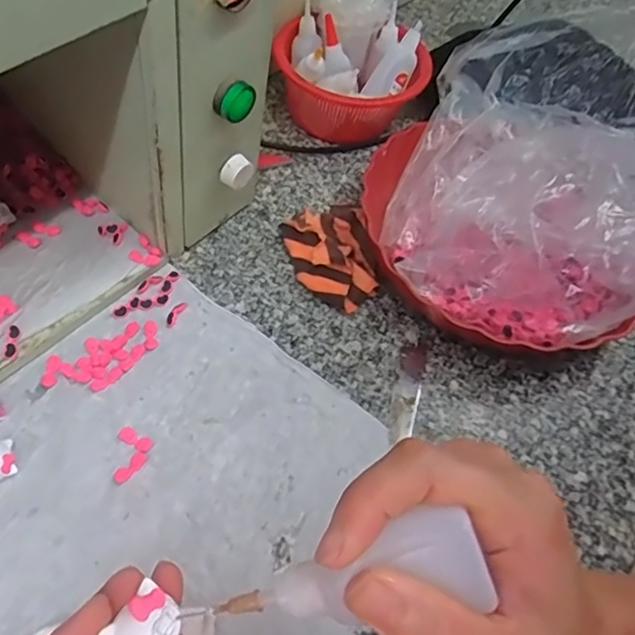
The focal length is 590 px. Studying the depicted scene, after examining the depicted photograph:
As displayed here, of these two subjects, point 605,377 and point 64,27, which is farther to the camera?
point 605,377

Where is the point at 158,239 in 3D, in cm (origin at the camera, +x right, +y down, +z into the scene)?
(-12.9, -6.3, 46.2)

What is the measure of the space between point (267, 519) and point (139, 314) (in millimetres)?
181

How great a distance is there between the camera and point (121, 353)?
431 millimetres

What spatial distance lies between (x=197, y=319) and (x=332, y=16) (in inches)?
12.69

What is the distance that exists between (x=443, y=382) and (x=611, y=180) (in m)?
0.189

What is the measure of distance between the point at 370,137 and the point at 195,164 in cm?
23.4

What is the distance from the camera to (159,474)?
39.3 centimetres

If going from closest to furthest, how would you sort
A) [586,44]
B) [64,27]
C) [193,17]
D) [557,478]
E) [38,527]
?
1. [64,27]
2. [193,17]
3. [38,527]
4. [557,478]
5. [586,44]

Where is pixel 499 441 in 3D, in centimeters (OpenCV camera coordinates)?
(13.1, 9.0, 46.0)

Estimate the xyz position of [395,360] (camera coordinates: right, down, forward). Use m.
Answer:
(0.059, 0.033, 0.476)

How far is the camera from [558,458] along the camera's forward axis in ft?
1.503

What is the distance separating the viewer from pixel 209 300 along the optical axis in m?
0.474

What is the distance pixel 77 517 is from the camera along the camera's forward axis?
0.365m

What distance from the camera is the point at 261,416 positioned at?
0.428 metres

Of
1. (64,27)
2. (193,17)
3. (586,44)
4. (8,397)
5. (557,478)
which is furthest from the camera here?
(586,44)

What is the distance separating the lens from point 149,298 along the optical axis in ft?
1.528

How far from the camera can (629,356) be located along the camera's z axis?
1.701ft

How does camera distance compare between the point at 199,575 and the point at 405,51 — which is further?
the point at 405,51

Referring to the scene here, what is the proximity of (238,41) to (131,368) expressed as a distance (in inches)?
9.52

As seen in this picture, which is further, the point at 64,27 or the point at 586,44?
the point at 586,44

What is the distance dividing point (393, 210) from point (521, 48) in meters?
0.207

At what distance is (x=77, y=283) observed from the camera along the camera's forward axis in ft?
1.438
